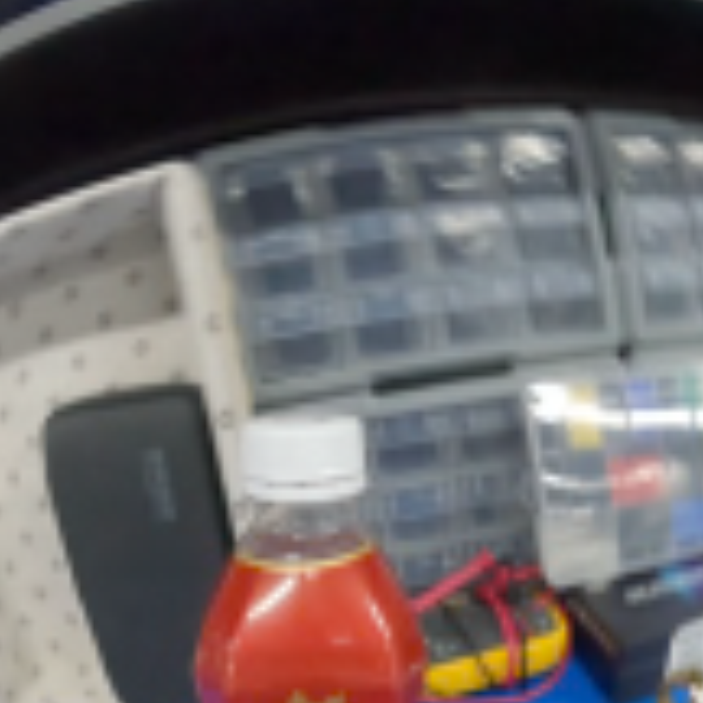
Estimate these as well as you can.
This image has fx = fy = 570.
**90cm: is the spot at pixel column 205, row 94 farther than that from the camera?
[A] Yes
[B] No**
[B] No

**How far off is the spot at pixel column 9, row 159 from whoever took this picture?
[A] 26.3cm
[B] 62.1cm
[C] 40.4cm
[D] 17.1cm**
[C] 40.4cm

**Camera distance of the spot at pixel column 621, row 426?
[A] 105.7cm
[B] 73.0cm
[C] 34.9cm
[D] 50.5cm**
[C] 34.9cm

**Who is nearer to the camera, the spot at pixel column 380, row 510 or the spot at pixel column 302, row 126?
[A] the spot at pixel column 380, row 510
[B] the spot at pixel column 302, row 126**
[A] the spot at pixel column 380, row 510

